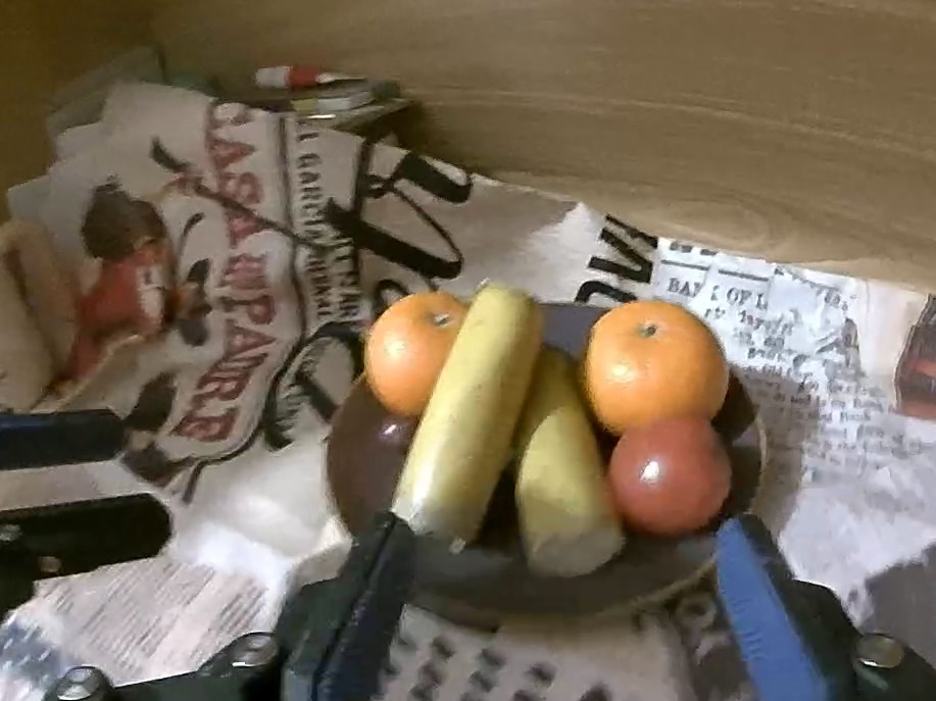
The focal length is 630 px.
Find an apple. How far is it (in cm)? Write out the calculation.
Location: (670, 474)
Edges: (612, 493), (730, 464)
Span in pixels = √((730 − 612)² + (493 − 464)²) = 122 px
True span ≈ 4.6 cm
Distance from the camera = focal length × true span / span in pixels = 630 × 4.6 / 122 = 23.8 cm
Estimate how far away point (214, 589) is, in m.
0.231
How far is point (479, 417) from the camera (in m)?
0.235
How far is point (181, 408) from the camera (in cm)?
31.9
